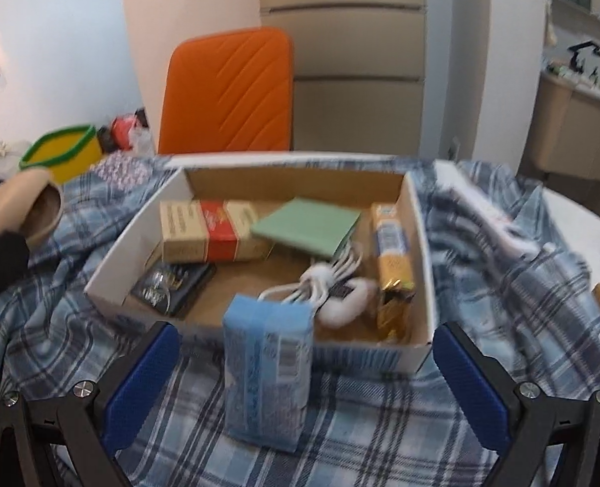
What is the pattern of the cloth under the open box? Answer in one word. Plaid
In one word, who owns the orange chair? Unknown
Which is at a greater distance from the camera, the open cardboard box at column 357, row 355 or the light blue tissue pack at column 269, row 373? It would be the open cardboard box.
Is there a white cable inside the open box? Yes, there is.
